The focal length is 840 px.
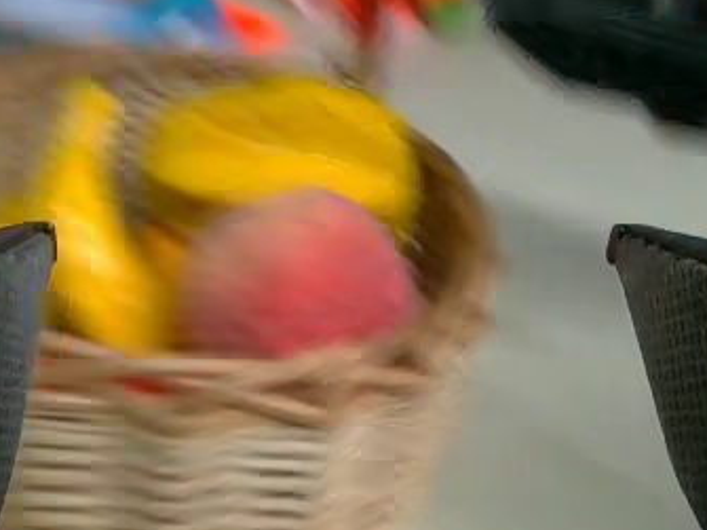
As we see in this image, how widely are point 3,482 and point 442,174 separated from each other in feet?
0.69

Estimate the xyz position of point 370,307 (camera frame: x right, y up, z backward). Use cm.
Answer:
(0.4, -1.1, -21.9)

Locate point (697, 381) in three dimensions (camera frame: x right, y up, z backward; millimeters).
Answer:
(35, -12, -89)

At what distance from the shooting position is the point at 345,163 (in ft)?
0.88

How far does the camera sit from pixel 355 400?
0.20m

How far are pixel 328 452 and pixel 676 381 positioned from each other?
0.12 metres

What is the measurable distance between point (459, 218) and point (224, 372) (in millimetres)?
108

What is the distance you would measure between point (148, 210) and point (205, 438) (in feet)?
0.37

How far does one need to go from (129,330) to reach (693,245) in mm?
173

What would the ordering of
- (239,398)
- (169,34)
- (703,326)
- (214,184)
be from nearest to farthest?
(703,326) → (239,398) → (214,184) → (169,34)

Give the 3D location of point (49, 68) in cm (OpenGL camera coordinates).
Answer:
(-11.2, 7.2, -29.2)

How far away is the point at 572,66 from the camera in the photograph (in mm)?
280

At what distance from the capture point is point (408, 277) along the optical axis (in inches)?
9.15

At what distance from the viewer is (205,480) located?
191mm

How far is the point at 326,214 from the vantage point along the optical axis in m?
0.22

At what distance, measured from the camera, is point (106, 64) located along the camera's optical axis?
309 mm

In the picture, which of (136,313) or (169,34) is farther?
(169,34)

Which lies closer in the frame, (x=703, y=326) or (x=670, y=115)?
(x=703, y=326)

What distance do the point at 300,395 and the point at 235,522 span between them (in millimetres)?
39

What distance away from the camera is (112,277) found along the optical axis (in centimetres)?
24.2

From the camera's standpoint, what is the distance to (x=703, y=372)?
0.09m

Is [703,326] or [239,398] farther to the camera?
[239,398]

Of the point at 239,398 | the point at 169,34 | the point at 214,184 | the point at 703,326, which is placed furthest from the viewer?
the point at 169,34
